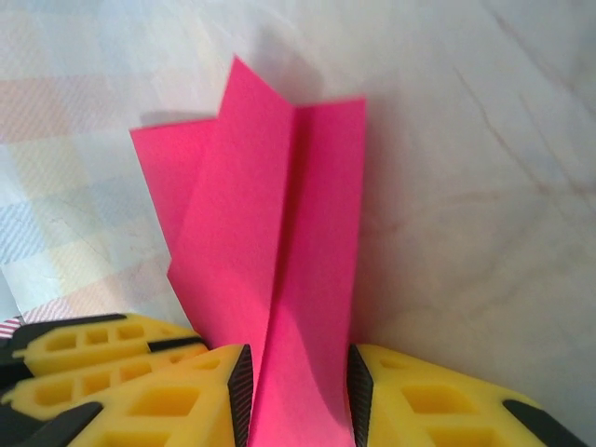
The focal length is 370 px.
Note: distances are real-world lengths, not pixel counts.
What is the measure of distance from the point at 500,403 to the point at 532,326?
0.014m

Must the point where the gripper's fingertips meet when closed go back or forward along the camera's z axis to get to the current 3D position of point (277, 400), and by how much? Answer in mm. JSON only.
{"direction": "forward", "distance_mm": 32}

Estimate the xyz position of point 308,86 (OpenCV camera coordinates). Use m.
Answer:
(0.003, -0.029, 0.077)

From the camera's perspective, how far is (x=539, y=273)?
0.198ft

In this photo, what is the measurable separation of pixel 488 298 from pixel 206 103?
0.083m

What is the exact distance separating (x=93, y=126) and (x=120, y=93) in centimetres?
3.3

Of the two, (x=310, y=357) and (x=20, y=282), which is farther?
(x=20, y=282)

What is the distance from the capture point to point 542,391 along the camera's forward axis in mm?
67

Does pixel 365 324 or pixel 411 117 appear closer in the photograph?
pixel 411 117

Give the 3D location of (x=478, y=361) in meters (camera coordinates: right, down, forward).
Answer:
(0.037, 0.028, 0.073)

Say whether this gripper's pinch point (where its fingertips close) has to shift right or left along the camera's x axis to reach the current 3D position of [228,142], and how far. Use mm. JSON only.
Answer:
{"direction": "left", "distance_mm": 18}

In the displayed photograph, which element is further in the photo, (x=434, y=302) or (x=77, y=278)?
(x=77, y=278)

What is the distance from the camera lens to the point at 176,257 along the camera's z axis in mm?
133

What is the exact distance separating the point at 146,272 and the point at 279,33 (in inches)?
5.06

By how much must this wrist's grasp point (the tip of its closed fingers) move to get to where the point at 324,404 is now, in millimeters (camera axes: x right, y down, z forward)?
(8, 18, 16)

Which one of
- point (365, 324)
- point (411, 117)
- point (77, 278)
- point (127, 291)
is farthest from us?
point (77, 278)

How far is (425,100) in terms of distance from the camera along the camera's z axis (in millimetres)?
63

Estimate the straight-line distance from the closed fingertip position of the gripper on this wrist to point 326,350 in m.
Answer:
0.009

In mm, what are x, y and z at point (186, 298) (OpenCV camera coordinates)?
(-42, 29, 143)

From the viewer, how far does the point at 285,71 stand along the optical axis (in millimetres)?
80

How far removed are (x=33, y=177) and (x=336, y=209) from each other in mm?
243

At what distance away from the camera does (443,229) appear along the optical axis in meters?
0.069

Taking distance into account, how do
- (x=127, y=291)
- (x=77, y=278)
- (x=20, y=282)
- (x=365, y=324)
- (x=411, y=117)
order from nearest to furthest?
(x=411, y=117), (x=365, y=324), (x=127, y=291), (x=77, y=278), (x=20, y=282)

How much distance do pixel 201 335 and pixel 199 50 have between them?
10.5cm

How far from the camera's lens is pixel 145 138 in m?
0.125

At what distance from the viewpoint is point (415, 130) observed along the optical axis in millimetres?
66

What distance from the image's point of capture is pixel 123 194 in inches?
6.16
